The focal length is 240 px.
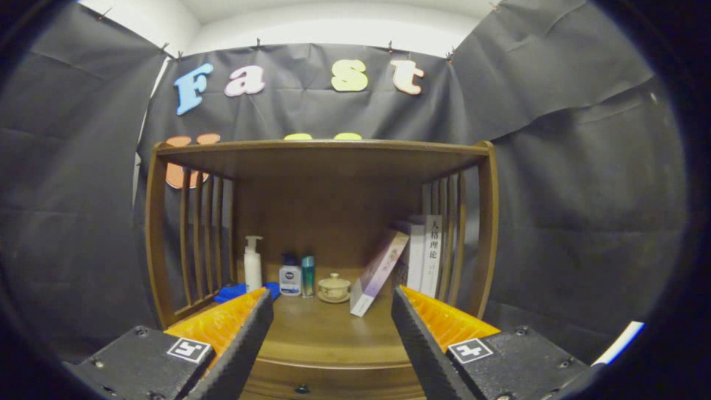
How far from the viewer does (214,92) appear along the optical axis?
3.146 feet

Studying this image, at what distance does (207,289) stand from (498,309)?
1.023 meters

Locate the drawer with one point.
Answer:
(330, 380)

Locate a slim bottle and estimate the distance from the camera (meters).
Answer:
(308, 275), 0.599 meters

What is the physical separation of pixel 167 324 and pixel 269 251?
38.5 cm

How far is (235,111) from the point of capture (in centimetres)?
97.3

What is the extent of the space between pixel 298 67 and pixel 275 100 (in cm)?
26.2

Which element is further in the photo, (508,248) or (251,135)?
(251,135)

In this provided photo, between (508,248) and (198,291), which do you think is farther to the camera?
(508,248)

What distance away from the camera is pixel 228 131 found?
3.152 feet

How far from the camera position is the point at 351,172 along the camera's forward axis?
51.1 cm

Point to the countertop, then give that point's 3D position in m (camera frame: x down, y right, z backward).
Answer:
(330, 334), at (0.308, -0.043, -0.402)

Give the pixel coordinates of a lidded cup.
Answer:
(334,287)

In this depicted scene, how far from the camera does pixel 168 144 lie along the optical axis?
30.4 cm

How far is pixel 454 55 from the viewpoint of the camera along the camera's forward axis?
108.3cm

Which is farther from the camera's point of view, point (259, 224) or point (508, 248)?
point (508, 248)

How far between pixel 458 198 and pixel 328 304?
0.429 m

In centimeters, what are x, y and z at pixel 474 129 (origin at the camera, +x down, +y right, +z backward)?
(-39.0, 58.9, -101.6)

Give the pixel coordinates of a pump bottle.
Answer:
(253, 262)

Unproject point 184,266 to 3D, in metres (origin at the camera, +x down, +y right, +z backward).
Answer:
(0.163, -0.351, -0.384)

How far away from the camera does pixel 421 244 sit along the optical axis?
1.592 feet

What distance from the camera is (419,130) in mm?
1064
